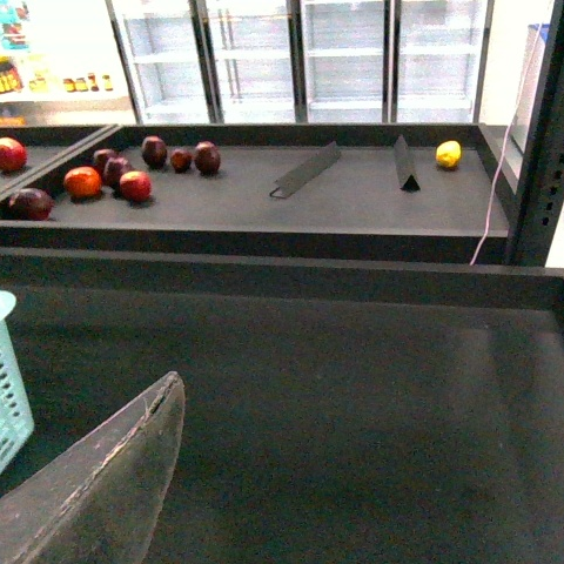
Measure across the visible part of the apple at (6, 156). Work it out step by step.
Actual span ≈ 10.4 cm
Edge pixels: (6, 138), (6, 172)
Span in the image = 172 - 138 = 34 px
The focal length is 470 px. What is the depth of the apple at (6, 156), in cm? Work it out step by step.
Depth = focal length * actual span / span in the image = 470 * 10.4 / 34 = 143.8 cm
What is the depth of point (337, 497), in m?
0.513
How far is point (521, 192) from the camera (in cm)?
75.1
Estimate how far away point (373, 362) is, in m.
0.691
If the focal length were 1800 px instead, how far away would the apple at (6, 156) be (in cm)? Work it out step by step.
Depth = focal length * actual span / span in the image = 1800 * 10.4 / 34 = 550.6 cm
